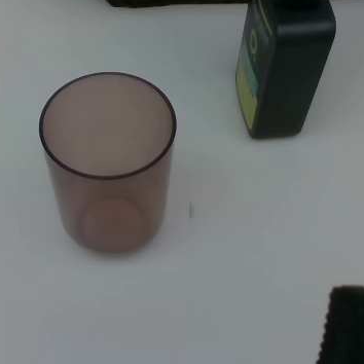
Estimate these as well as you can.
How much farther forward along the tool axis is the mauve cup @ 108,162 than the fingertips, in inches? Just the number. 9.7
